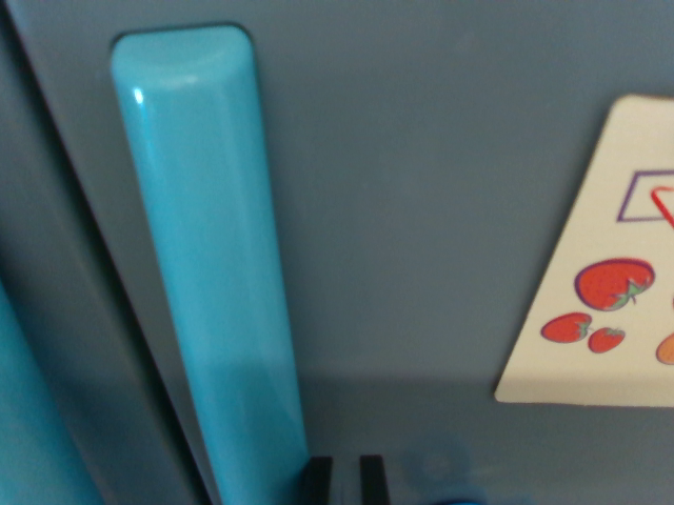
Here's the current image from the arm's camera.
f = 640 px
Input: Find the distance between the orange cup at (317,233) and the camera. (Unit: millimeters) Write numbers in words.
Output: Not in frame
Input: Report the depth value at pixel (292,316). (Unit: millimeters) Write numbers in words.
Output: One hundred thirty-seven millimetres
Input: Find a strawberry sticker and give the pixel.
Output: (600,274)
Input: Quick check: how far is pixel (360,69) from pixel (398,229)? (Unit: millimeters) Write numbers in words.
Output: Thirty-three millimetres
